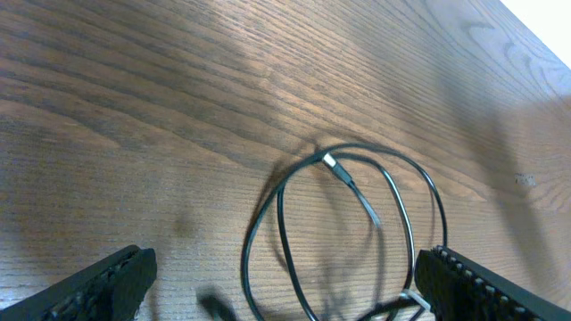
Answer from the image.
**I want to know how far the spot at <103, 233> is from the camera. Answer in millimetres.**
around 158 millimetres

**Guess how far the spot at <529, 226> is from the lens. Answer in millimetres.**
around 481 millimetres

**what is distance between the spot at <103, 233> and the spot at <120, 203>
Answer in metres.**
around 0.018 metres

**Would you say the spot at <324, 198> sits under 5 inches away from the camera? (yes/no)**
no

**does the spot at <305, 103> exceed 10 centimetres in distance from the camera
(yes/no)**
yes

